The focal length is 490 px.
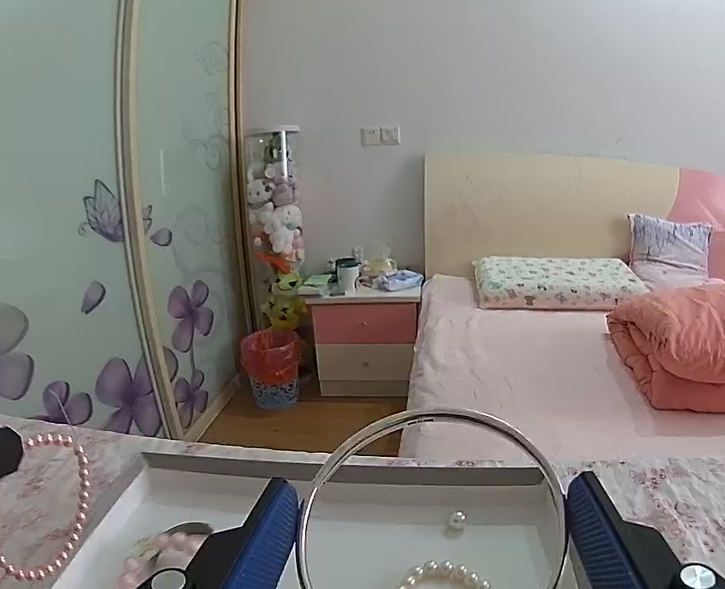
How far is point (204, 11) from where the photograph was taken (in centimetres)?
179.6

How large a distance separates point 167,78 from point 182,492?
5.635 ft

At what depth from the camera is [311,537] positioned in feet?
0.986

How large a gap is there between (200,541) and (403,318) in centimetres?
168.0

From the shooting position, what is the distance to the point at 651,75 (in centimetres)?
181.9

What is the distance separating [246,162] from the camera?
84.66 inches

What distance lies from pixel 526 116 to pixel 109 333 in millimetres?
1868

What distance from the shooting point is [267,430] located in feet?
6.122

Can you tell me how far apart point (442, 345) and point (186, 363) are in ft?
3.315

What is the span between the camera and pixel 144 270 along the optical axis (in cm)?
152.8

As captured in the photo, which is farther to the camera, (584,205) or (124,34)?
(584,205)

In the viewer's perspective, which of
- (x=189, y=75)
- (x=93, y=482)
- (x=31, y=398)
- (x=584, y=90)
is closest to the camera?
(x=93, y=482)

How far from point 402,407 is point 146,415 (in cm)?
101.1

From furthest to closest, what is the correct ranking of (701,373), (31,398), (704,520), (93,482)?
(31,398), (701,373), (93,482), (704,520)

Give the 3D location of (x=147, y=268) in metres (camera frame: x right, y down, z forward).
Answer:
(-0.737, -0.105, 1.548)

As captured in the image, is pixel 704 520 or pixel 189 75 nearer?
pixel 704 520

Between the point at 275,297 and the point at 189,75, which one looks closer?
the point at 189,75

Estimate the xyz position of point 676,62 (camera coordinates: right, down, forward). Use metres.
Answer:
(1.422, -1.179, 1.771)

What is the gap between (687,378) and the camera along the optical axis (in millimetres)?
906

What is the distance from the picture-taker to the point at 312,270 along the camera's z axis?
2341mm

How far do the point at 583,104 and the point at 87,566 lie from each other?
2299 millimetres

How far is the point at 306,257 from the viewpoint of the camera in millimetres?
2332

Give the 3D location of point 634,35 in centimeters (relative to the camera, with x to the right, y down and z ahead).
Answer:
(119.8, -127.5, 178.7)
